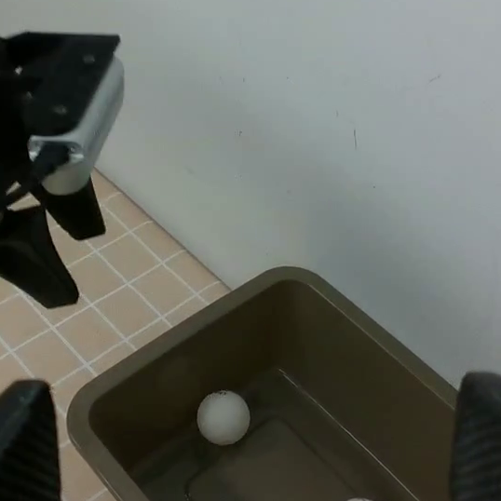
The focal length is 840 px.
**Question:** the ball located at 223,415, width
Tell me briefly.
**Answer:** I'd estimate 3.9 centimetres.

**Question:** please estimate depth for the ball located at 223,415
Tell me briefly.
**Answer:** About 63.1 centimetres from the camera.

